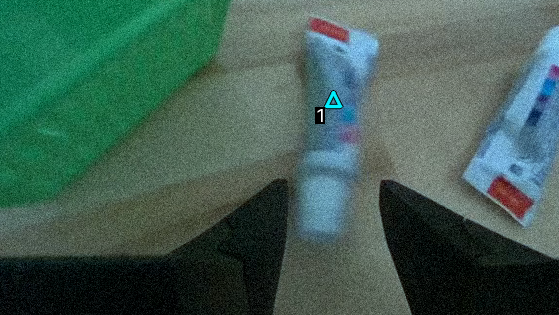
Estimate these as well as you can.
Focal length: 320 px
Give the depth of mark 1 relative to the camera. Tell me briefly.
Maybe 121 mm.

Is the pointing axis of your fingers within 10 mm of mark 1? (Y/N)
N

